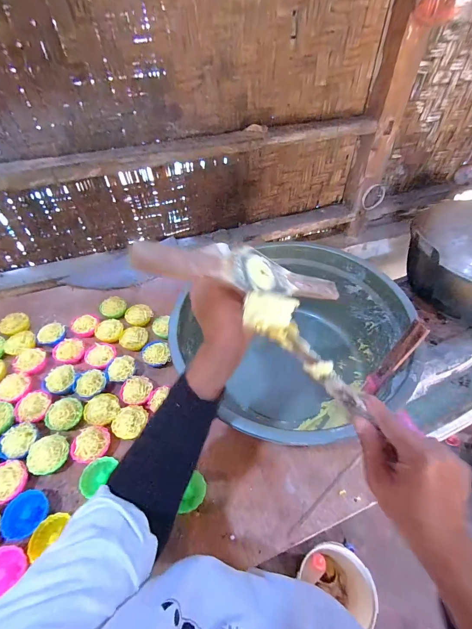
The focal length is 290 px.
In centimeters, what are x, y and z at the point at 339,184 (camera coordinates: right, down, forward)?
(37.8, -47.2, 105.5)

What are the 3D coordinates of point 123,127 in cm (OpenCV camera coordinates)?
(-28.2, -46.9, 75.0)

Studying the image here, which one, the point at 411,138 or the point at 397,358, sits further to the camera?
the point at 411,138

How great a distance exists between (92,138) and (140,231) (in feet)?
0.849

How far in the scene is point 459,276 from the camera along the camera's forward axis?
75.3 centimetres

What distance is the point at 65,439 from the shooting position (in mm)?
495

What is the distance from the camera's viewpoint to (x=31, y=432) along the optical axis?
50.2cm

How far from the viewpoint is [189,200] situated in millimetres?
915

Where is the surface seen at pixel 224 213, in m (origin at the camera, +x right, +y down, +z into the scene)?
(-0.037, -0.333, 0.973)

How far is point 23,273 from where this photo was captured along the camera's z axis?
89.0cm

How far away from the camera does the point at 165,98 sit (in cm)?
74.0

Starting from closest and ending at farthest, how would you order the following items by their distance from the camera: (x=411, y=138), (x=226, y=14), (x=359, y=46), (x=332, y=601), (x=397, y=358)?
(x=332, y=601)
(x=397, y=358)
(x=226, y=14)
(x=359, y=46)
(x=411, y=138)

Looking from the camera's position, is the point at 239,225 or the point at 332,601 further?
the point at 239,225

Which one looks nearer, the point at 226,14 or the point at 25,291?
the point at 226,14

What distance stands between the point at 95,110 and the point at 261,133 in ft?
1.351

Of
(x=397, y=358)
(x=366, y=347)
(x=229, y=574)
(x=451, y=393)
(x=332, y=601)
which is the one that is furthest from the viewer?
(x=451, y=393)

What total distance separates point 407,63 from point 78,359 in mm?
1076

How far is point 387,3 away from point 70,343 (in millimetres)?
1086

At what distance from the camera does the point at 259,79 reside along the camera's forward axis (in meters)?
0.756

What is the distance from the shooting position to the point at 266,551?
40.8 centimetres

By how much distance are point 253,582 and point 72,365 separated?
0.499 m

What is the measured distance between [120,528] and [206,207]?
872 mm

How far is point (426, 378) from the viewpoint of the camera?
0.800 meters
